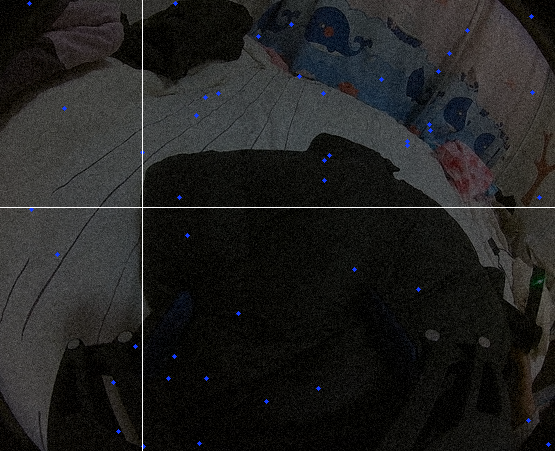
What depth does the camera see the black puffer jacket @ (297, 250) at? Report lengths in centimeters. 12.1
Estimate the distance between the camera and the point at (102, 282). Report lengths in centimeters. 10.0
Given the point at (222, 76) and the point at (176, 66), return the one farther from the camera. point at (222, 76)
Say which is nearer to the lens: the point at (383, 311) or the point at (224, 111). point at (383, 311)
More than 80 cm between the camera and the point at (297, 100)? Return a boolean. False
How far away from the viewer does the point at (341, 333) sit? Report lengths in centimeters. 10.7
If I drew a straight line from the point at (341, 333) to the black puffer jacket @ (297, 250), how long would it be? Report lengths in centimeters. 5.5
